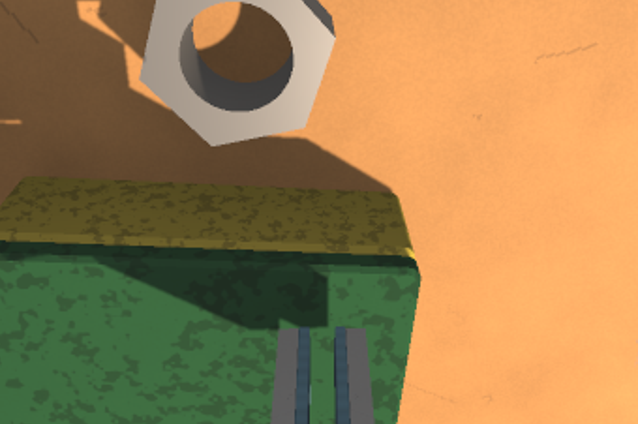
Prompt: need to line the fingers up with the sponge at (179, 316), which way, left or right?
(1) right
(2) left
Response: 2

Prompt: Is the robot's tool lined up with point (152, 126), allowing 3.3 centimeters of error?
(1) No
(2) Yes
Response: 1

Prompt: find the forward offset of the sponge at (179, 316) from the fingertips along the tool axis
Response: 0.8 centimeters

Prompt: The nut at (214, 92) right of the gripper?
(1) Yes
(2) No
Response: 2

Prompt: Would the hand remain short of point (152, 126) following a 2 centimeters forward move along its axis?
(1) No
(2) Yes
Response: 2

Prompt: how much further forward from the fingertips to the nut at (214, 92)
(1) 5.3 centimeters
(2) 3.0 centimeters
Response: 2

